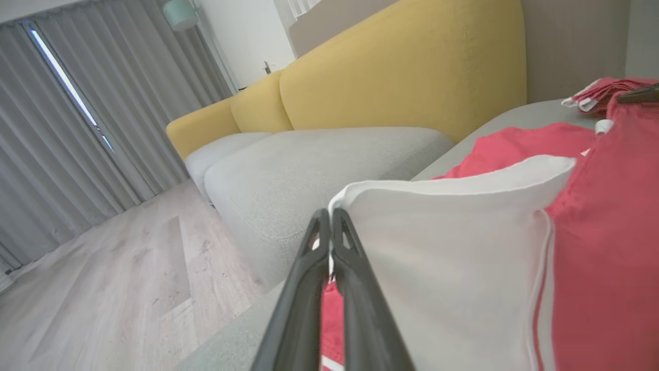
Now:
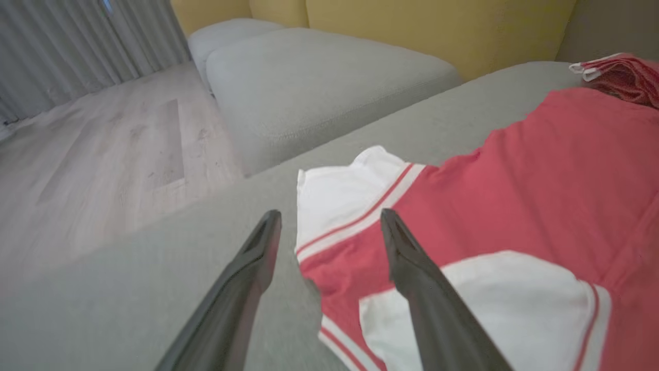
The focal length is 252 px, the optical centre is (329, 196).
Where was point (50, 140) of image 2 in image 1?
[51, 282]
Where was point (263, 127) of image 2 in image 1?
[271, 229]
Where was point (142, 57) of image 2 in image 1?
[144, 185]
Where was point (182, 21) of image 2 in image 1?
[178, 147]
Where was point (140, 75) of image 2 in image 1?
[141, 201]
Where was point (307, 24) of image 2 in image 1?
[291, 127]
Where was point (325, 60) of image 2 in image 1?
[317, 152]
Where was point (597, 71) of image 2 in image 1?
[592, 100]
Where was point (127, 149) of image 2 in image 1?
[130, 277]
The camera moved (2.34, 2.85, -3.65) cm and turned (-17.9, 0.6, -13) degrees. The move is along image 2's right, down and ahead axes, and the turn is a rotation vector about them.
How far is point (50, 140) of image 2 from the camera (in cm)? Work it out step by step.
Match in image 1: (51, 282)
Lens distortion: too large to triangulate
Depth by eye ≈ 169.5 cm
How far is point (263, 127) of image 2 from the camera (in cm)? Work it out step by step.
Match in image 1: (271, 229)
Lens distortion: small
Without the rotation = (271, 229) rotated by (17.9, -0.6, 13) degrees = (270, 136)
Parallax in y = 136 - 127 = 9 px, too small to triangulate
Depth by eye ≈ 51.9 cm
